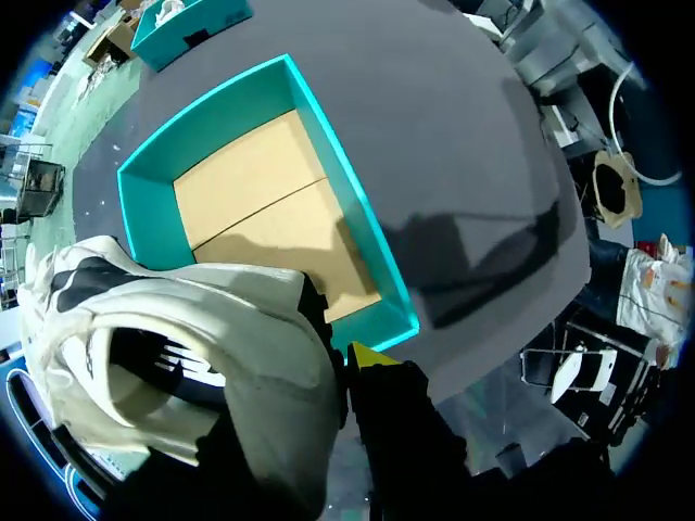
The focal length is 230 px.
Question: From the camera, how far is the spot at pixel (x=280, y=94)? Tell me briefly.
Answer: The depth of the spot at pixel (x=280, y=94) is 27.6 cm.

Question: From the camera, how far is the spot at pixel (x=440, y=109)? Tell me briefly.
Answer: The depth of the spot at pixel (x=440, y=109) is 33.8 cm.

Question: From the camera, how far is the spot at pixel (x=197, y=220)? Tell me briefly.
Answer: The depth of the spot at pixel (x=197, y=220) is 34.4 cm.

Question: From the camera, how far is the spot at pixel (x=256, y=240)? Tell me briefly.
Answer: The depth of the spot at pixel (x=256, y=240) is 34.9 cm.

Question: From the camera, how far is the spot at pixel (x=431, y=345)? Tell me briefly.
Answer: The depth of the spot at pixel (x=431, y=345) is 37.6 cm.

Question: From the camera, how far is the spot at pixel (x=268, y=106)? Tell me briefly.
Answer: The depth of the spot at pixel (x=268, y=106) is 29.2 cm.

